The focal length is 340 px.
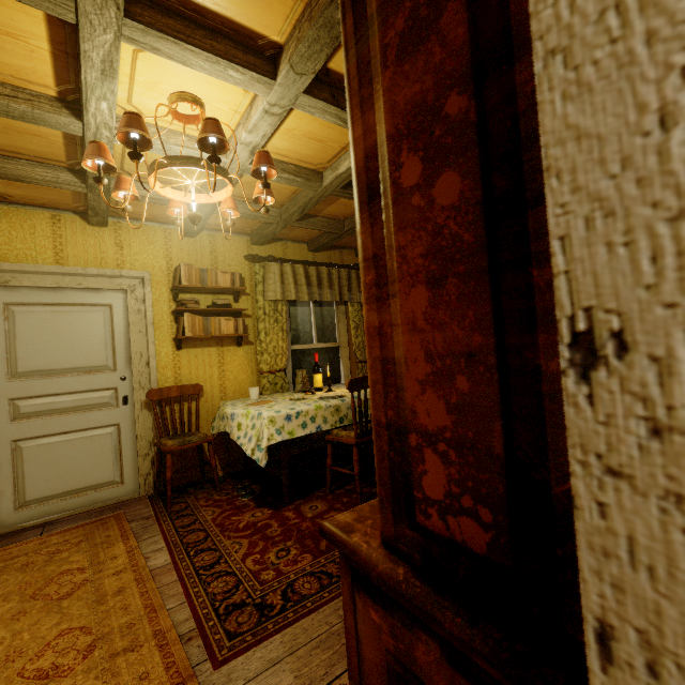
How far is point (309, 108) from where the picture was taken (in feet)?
6.70

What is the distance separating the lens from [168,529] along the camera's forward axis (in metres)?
2.80

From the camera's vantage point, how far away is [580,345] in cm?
32

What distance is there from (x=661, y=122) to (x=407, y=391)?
18.3 inches

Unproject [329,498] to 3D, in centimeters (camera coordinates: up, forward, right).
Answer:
(-143, 315, -12)

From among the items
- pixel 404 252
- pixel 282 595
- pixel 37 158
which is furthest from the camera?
pixel 37 158

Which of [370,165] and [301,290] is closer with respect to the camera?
[370,165]

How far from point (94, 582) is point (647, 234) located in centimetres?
307

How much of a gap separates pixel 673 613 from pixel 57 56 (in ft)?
9.00

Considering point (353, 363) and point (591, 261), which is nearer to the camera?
point (591, 261)

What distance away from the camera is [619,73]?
0.29 metres

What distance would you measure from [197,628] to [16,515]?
2.53 metres

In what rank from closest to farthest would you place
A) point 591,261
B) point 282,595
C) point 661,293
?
point 661,293 → point 591,261 → point 282,595

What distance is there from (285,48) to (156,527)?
3.48 m

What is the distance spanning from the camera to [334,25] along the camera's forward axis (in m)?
1.52

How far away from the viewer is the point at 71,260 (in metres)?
3.34

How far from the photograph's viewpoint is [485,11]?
47cm

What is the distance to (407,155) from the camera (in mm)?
599

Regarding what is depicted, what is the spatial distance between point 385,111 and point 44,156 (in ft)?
10.0

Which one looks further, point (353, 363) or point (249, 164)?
point (353, 363)

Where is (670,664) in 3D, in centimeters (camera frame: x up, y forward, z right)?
(-26, 28, 27)

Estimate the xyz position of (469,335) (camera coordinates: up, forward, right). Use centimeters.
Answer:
(1, 52, 19)

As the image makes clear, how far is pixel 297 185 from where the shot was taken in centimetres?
297
